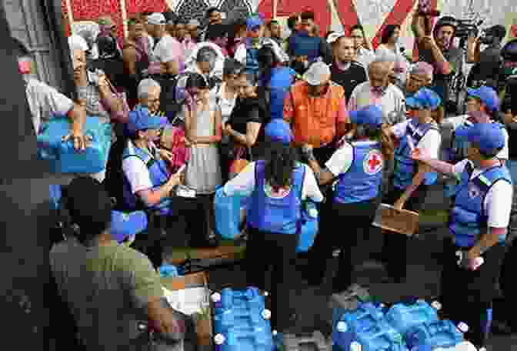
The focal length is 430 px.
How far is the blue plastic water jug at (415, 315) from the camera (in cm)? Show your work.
Edge pixels: (388, 322), (432, 307)
Real size: about 27.2 cm
Size in the image = sqrt((432 - 388)^2 + (322 - 307)^2) = 46 px
Distance from the camera = focal length * real size / size in the image = 430 * 27.2 / 46 = 254.3 cm
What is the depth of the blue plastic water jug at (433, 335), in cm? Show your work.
Edge pixels: (406, 344), (461, 332)
Real size: about 31.6 cm
Size in the image = sqrt((461 - 406)^2 + (344 - 332)^2) = 56 px
Distance from the camera = focal length * real size / size in the image = 430 * 31.6 / 56 = 242.6 cm
